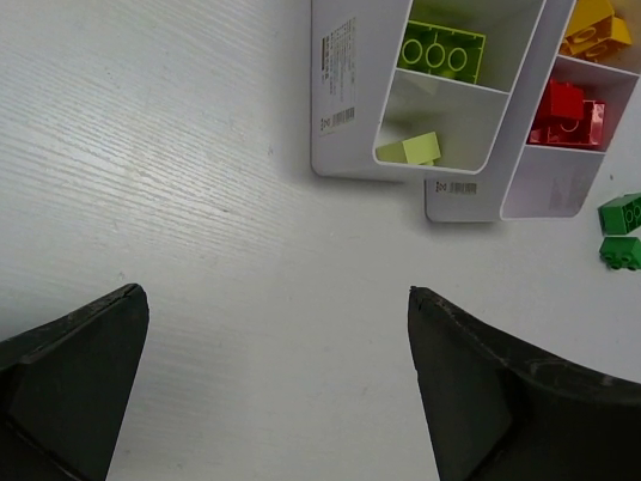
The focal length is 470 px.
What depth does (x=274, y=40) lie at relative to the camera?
31.7cm

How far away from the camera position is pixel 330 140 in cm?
30.6

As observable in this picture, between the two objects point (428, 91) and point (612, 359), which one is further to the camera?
point (612, 359)

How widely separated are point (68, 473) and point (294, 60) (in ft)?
0.951

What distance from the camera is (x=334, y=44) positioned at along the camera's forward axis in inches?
11.95

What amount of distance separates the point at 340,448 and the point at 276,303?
0.402 ft

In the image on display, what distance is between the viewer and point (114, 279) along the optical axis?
265 millimetres

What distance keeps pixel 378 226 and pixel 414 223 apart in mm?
36

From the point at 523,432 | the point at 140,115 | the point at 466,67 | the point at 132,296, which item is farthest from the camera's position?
the point at 466,67

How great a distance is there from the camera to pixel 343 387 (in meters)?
0.348

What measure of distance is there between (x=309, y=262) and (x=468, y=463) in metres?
0.238

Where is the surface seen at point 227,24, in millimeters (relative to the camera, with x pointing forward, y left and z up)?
(300, 60, 139)

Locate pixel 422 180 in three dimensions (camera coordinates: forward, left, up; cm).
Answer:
(35.2, -7.5, 4.5)

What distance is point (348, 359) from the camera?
0.350 meters

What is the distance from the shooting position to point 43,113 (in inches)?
9.66

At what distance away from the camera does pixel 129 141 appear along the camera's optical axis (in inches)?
10.58

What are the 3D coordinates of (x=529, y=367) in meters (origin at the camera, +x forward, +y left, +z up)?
(0.085, -0.037, -0.023)

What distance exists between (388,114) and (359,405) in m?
0.217

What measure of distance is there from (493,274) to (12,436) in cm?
41.0

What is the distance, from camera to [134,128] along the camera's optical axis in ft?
0.886

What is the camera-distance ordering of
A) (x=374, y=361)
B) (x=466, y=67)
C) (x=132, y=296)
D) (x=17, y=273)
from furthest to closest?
(x=374, y=361)
(x=466, y=67)
(x=17, y=273)
(x=132, y=296)

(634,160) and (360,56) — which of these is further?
(634,160)
